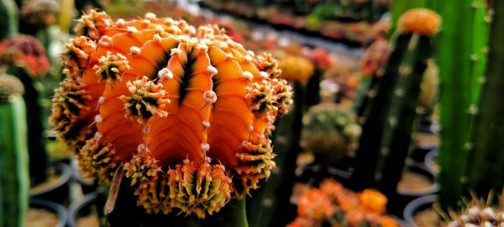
closest to cam between the point at (138, 97) and the point at (18, 183)?
=> The point at (138, 97).
What's the depth of the cactus crown seen at (170, 110) in this frame?
=> 15.8 centimeters.
Depth estimate for the point at (501, 42), please.
=> 23.3 centimeters.
